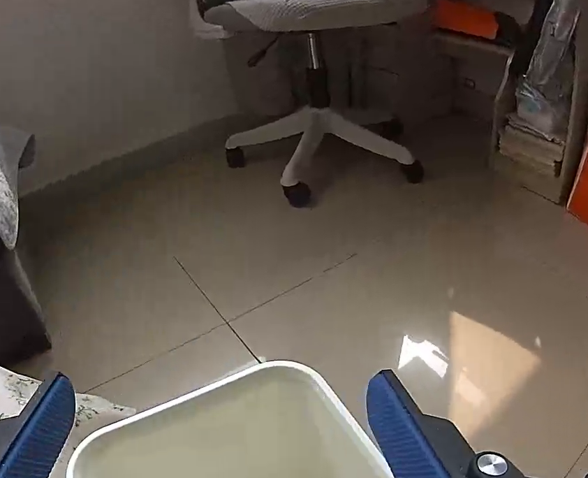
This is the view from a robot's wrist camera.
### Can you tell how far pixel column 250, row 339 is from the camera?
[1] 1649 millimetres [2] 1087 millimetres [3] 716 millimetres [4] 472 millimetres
3

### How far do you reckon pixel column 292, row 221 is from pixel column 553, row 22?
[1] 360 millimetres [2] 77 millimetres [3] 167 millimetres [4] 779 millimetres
4

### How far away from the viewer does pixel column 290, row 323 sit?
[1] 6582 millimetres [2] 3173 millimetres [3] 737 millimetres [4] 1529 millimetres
3

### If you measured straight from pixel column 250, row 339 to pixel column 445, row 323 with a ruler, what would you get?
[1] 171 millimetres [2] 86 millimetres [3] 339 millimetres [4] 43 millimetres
3

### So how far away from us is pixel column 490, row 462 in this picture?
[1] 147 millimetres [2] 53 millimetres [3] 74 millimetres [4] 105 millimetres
3

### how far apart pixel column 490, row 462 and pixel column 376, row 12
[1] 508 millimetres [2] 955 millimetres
2

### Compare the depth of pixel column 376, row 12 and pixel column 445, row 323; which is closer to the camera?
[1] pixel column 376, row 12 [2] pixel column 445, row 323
2

